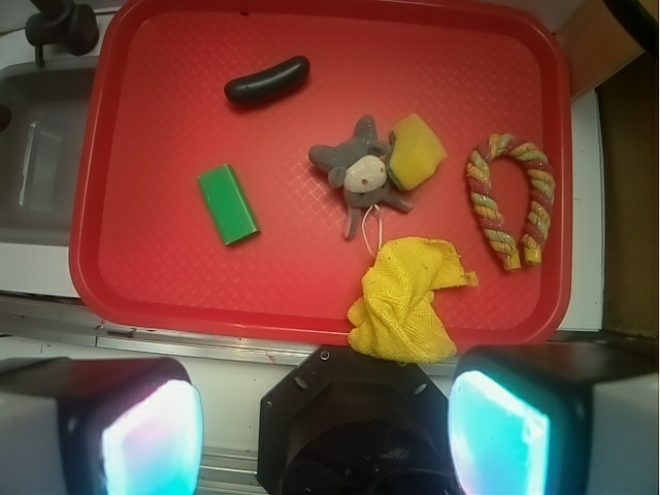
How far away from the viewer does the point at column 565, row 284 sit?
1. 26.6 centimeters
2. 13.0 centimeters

1

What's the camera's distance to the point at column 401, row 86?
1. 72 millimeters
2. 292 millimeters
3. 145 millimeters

2

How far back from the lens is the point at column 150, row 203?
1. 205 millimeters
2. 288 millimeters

2

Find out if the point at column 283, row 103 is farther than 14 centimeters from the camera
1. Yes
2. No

1

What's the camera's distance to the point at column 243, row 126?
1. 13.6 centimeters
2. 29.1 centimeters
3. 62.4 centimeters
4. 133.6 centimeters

2

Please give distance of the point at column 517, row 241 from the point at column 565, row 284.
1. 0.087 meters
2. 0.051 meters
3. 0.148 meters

2

